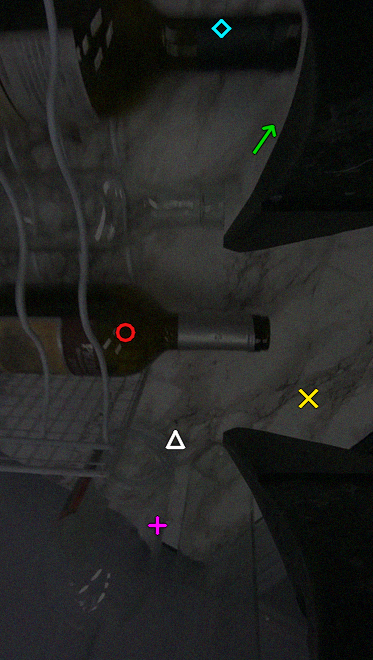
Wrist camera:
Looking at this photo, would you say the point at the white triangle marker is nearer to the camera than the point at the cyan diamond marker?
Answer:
nope
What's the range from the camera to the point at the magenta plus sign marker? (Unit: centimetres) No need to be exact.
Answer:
33 cm
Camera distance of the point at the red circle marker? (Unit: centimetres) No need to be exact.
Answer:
26 cm
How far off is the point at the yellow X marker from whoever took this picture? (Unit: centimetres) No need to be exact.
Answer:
35 cm
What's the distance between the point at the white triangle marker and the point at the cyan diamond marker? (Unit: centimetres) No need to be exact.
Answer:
35 cm
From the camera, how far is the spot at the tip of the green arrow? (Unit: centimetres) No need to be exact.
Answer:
25 cm
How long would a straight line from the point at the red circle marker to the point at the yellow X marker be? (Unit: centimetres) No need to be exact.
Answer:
19 cm
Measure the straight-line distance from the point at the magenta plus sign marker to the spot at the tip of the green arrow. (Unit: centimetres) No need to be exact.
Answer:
34 cm
